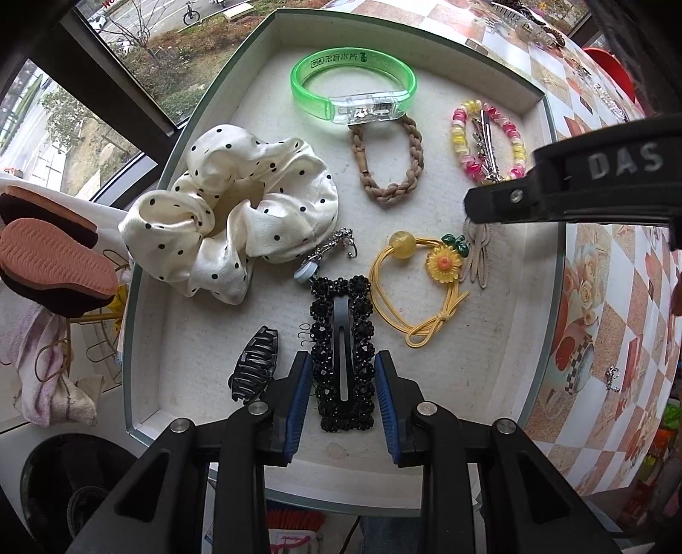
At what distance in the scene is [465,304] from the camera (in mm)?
136

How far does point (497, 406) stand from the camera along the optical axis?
0.131m

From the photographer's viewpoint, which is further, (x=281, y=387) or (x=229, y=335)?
(x=229, y=335)

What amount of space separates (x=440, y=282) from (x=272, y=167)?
0.334 feet

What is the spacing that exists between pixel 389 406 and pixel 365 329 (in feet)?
0.150

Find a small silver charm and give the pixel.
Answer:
[344, 236]

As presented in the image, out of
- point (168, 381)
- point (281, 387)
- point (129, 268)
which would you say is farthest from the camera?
point (129, 268)

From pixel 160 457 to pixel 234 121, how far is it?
0.176 m

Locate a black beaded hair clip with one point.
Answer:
(343, 337)

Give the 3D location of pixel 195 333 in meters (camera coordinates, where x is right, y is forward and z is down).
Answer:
(-0.082, 0.128, 0.024)

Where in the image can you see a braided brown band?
[390,158]

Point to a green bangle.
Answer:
[354, 85]

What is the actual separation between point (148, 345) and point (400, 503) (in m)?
0.165

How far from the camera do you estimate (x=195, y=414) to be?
0.128 meters

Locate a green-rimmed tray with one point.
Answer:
(550, 239)

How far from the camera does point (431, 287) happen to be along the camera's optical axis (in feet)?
0.439

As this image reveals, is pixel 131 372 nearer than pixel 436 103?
Yes

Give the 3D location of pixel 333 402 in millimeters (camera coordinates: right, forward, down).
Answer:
(-5, 118, 53)

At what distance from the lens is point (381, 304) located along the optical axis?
0.434ft

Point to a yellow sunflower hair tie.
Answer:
[426, 281]

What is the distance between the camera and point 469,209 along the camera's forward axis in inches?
4.63

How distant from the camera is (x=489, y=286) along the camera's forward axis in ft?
0.450

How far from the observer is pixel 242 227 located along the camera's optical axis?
0.104 m
